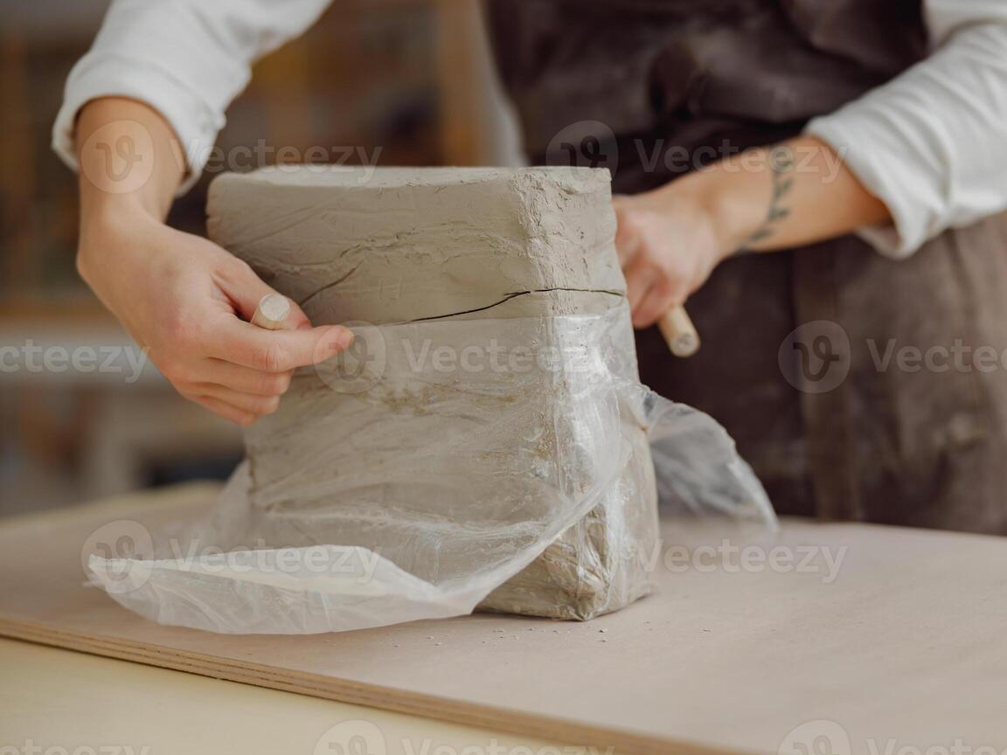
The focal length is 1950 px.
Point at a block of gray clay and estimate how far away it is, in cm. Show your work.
Position in the image: (436, 410)
Edge pixels: (320, 171), (601, 610)
Apparent size = √((601 - 320)² + (610 - 171)²) = 521 px
True size ≈ 29.0 cm
Distance = focal length × true size / apparent size = 1950 × 29.0 / 521 = 108.5 cm
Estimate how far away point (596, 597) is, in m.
1.07
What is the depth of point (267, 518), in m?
1.18
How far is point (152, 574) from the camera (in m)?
1.07
